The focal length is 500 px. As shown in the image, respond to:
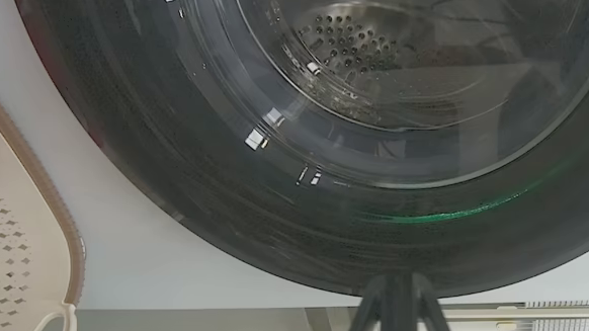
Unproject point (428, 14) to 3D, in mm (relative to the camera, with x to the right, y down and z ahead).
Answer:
(99, -111, 361)

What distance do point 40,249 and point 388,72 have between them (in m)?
0.352

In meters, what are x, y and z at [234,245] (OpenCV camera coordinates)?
(-0.048, 0.067, 0.422)

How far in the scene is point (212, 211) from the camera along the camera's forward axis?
411mm

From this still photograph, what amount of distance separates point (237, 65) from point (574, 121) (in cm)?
25.9

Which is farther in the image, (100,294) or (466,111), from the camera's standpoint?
(100,294)

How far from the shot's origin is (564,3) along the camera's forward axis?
313 millimetres

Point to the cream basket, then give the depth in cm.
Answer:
[4, 279], 49.6 cm

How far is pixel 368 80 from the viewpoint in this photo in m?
0.395

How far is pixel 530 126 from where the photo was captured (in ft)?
1.130

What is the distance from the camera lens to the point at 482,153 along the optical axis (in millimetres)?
366

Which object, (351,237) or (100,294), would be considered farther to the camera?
(100,294)

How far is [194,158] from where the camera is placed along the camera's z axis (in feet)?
1.287

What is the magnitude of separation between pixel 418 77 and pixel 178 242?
10.67 inches

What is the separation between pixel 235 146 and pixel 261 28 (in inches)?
3.64

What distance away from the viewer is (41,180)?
473mm

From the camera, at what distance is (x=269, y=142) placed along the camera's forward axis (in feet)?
1.313
